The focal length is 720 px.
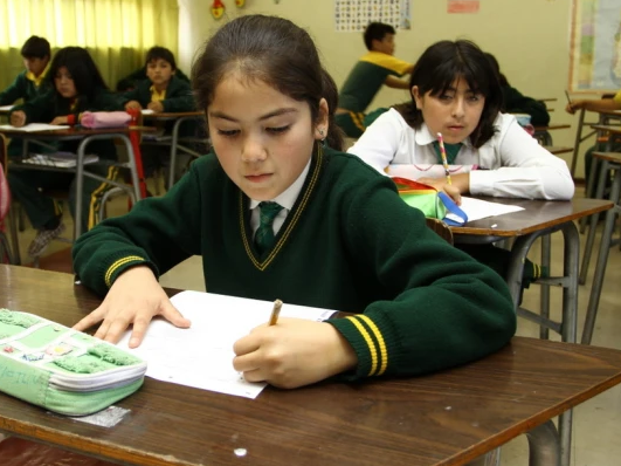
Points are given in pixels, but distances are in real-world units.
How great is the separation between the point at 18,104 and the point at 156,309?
381 centimetres

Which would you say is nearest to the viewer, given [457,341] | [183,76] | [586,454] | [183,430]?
[183,430]

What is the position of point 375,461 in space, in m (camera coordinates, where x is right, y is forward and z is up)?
(0.05, 0.54, -0.17)

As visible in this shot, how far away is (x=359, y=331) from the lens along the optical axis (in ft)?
2.23

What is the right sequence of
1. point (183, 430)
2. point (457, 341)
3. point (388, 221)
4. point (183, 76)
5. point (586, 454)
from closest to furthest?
point (183, 430)
point (457, 341)
point (388, 221)
point (586, 454)
point (183, 76)

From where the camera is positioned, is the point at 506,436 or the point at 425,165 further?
the point at 425,165

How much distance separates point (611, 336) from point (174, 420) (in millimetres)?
2574

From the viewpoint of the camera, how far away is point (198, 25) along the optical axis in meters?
6.97

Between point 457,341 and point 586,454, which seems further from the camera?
point 586,454

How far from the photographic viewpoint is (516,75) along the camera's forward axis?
620cm

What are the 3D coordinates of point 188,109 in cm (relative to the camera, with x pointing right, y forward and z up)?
(-82, 479, 83)

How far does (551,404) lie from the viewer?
635 millimetres

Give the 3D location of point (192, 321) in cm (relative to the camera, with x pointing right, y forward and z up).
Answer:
(-14, 83, -10)

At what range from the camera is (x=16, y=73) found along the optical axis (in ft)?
15.8

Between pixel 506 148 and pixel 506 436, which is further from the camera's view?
pixel 506 148

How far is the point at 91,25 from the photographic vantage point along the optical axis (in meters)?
5.52

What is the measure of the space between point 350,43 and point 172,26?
1671mm

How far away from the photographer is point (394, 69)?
481 cm

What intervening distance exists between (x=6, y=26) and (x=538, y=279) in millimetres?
4213

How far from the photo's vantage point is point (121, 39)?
19.4 ft

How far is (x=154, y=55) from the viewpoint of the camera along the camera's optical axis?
5009 mm

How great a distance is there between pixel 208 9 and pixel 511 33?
9.27 feet

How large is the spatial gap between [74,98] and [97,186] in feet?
2.73
